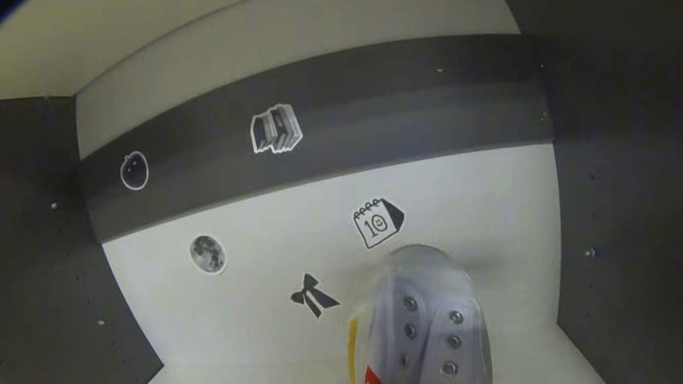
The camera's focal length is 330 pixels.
<question>what is distance of the white shoe at (x=426, y=343) to the camera
(in cm) Answer in a sentence.</question>
<answer>It's 13.3 cm away.</answer>
<question>Which has more distance from the camera: the spot at pixel (x=414, y=299) or the spot at pixel (x=367, y=115)? Answer in a sentence.</question>
<answer>The spot at pixel (x=367, y=115) is deeper.</answer>
<question>Is it the spot at pixel (x=341, y=104) or the spot at pixel (x=213, y=365) that's closer to the camera? Answer in a sentence.</question>
<answer>The spot at pixel (x=341, y=104) sits closer.</answer>
<question>Depth reading at the spot at pixel (x=155, y=135)? (in cm) Tell me briefly.</question>
<answer>Around 28.1 cm.</answer>
<question>dist the spot at pixel (x=374, y=63) to the white shoe at (x=426, y=343)? (in cm) Answer in a sentence.</question>
<answer>The distance is about 23.7 cm.</answer>
